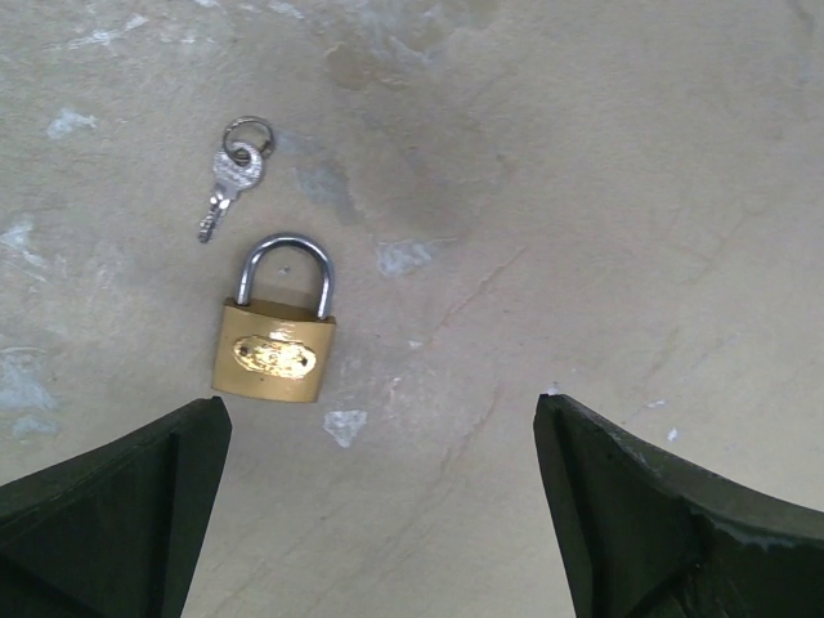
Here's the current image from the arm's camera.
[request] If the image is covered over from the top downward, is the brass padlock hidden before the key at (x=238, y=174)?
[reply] No.
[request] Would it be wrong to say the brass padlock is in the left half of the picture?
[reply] No.
